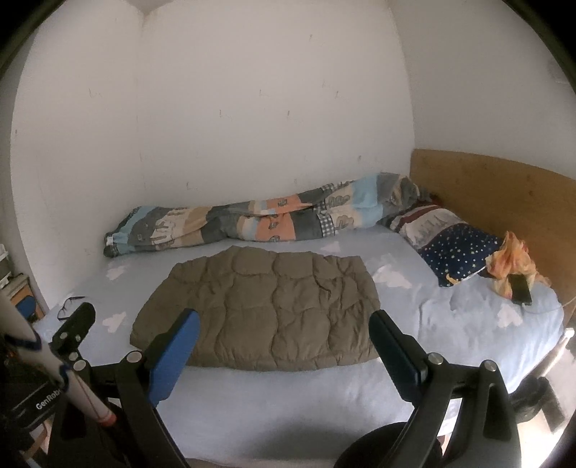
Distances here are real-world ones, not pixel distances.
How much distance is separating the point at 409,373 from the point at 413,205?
1.137m

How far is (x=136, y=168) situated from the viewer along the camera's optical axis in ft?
4.040

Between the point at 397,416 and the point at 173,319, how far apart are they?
1.492 ft

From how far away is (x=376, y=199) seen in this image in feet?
3.056

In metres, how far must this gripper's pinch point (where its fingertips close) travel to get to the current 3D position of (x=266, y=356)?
0.253

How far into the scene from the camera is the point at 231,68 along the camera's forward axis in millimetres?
1038

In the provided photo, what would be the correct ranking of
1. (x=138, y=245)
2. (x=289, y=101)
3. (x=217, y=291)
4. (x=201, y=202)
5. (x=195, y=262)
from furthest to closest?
(x=201, y=202) → (x=289, y=101) → (x=138, y=245) → (x=195, y=262) → (x=217, y=291)

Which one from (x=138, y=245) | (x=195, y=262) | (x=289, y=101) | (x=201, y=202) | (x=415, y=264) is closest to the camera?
(x=195, y=262)

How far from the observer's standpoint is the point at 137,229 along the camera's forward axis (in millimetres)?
973

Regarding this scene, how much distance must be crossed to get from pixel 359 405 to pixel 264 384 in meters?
0.173

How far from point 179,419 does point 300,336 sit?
27.0cm

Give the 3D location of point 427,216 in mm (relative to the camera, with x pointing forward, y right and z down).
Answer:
(851, 653, -144)

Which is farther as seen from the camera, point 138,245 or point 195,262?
point 138,245

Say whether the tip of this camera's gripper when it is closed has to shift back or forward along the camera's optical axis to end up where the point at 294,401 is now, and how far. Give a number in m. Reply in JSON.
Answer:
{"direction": "forward", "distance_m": 0.181}

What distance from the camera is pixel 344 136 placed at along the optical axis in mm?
1248

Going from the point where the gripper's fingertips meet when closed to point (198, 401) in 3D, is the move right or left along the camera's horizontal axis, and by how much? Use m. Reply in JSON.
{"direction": "left", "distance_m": 0.157}

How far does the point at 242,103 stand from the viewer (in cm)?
115.0

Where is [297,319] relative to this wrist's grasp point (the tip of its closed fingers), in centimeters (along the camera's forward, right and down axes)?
(24.8, 2.1, 9.0)

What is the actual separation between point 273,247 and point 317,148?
766mm

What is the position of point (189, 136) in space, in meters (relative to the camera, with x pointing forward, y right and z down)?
(1.227, -0.625, -0.731)

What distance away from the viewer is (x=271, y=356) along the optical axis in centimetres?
33.6

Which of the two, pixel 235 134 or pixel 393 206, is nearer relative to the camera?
pixel 393 206

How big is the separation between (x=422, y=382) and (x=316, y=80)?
1520 millimetres

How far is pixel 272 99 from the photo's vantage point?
3.758 ft

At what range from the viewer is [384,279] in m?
0.609

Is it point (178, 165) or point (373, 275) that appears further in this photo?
point (178, 165)

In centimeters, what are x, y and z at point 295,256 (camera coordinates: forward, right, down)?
(52.4, 2.5, 2.1)
